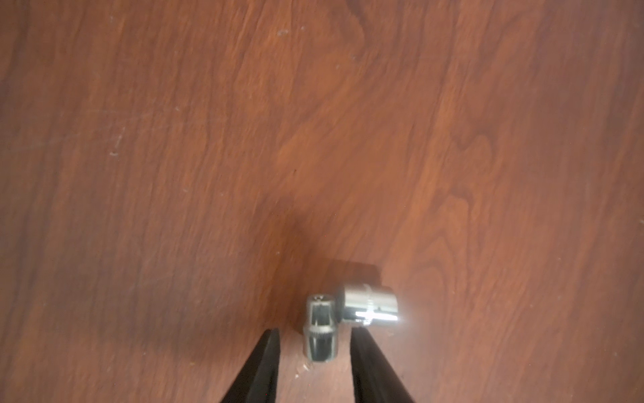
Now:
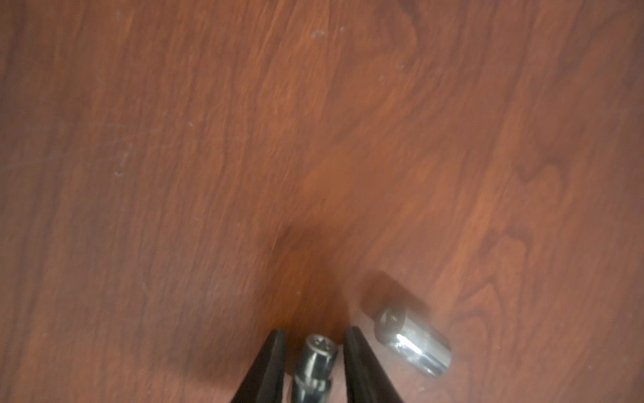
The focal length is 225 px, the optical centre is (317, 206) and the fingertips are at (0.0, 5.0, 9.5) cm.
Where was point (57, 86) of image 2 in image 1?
[58, 79]
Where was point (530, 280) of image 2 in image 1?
[474, 232]
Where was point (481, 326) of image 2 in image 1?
[437, 274]
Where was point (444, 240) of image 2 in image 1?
[400, 200]
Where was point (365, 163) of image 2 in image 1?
[329, 138]
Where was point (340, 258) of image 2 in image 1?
[312, 220]
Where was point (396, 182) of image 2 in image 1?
[356, 153]
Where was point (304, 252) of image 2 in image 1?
[281, 216]
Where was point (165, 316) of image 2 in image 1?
[159, 280]
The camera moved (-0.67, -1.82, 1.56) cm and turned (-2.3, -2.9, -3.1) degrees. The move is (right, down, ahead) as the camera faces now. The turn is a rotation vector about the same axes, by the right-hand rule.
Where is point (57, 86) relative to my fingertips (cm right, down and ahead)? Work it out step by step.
Match in image 1: (58, 79)
Lens distortion: small
Without the rotation = (58, 79) rotated by (2.3, 2.9, 3.1) degrees = (84, 61)
Parallax in x = 84 − 57 = 27 px
Pixels from centre = 84 − 317 = -233 px
Depth = (focal length × move right − pixels from centre × move ahead) ÷ parallax = (225 × (-0.67) − (-233) × 1.56) ÷ 27 = (-150.75 − (-363.48)) ÷ 27 = 212.73 ÷ 27 = 7.9 cm
Right of the camera ≈ -9.2 cm
Down from the camera ≈ -3.9 cm
Offset = (right, down, depth) − fingertips = (-9.2, -3.9, 7.9) − (0.0, 5.0, 9.5) = (-9.2, -8.9, -1.6) cm
Between the fingers? no
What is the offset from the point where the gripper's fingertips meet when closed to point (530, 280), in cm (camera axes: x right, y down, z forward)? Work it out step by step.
Match in image 1: (474, 232)
Lens distortion: small
Without the rotation = (474, 232) rotated by (2.3, 2.9, 3.1) degrees = (489, 233)
Parallax in y = 233 − 280 = -47 px
Pixels from centre = 233 − 206 = 27 px
Depth = (focal length × move down − pixels from centre × move ahead) ÷ parallax = (225 × (-1.82) − 27 × 1.56) ÷ (-47) = (-409.5 − 42.12) ÷ (-47) = -451.62 ÷ (-47) = 9.6 cm
Right of the camera ≈ 9.1 cm
Down from the camera ≈ 3.0 cm
Offset = (right, down, depth) − fingertips = (9.1, 3.0, 9.6) − (0.0, 5.0, 9.5) = (9.1, -2.0, 0.1) cm
Between the fingers? no
